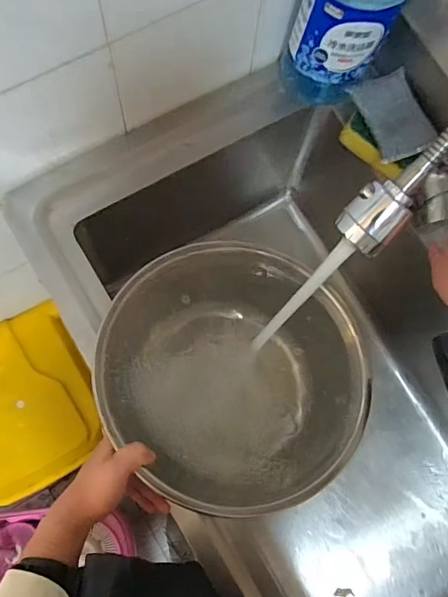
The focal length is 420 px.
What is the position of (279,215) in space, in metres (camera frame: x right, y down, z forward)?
(0.115, -0.148, 0.951)

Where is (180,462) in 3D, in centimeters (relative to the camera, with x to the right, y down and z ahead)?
(-4.7, 18.3, 42.0)

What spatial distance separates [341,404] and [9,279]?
0.647 metres

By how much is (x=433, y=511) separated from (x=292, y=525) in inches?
9.93

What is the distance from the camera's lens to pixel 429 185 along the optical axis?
1.953ft

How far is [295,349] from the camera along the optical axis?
1.684 feet

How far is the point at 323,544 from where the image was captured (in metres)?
0.648

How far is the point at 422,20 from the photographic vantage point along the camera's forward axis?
0.616 metres

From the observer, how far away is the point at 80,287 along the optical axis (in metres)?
0.545

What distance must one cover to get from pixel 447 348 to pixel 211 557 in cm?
33.7

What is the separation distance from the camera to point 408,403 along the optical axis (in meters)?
0.743

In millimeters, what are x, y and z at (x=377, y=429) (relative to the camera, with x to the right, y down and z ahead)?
(280, 252, 734)

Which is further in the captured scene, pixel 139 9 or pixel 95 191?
pixel 95 191

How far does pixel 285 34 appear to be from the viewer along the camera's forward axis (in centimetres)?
66.0

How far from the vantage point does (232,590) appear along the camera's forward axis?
1.379 ft

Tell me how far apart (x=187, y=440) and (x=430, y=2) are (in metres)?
0.595

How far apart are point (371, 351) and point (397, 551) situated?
357 millimetres

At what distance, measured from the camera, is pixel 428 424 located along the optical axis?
72.4cm

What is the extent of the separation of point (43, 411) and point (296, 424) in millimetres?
572

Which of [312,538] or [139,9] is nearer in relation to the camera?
[139,9]
